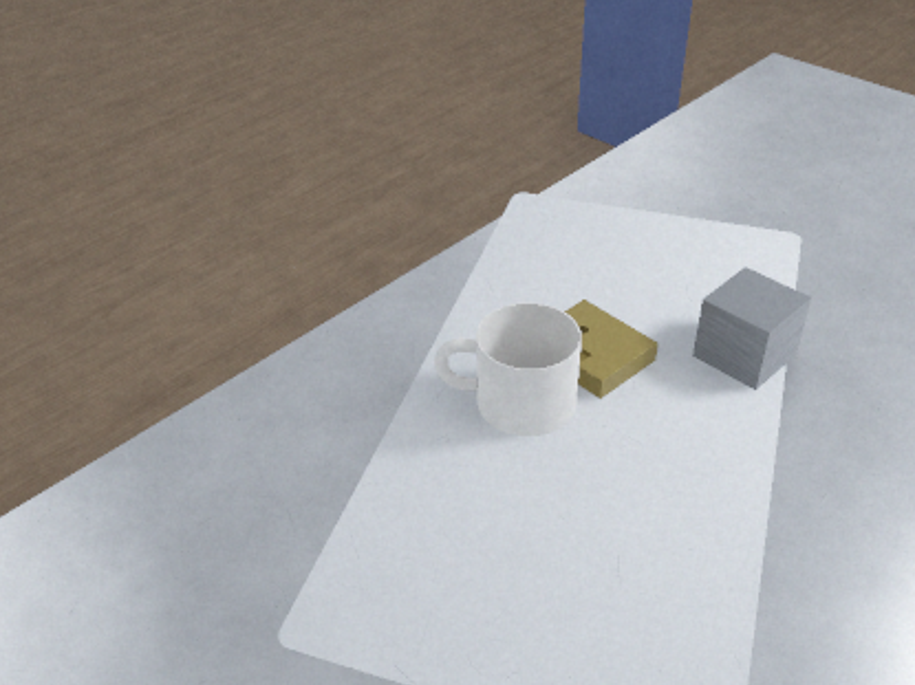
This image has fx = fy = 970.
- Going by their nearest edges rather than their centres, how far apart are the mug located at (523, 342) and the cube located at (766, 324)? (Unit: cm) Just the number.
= 10
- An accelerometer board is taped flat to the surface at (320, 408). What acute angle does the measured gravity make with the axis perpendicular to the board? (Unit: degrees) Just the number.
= 0
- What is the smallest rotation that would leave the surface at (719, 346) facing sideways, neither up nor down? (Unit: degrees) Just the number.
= 0
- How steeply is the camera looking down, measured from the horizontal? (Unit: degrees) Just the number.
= 40
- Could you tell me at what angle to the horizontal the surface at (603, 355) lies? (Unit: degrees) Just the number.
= 0
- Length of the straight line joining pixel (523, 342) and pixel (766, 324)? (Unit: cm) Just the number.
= 18
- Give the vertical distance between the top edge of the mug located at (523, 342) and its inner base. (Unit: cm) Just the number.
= 6
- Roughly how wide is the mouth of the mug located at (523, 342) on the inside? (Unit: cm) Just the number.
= 7
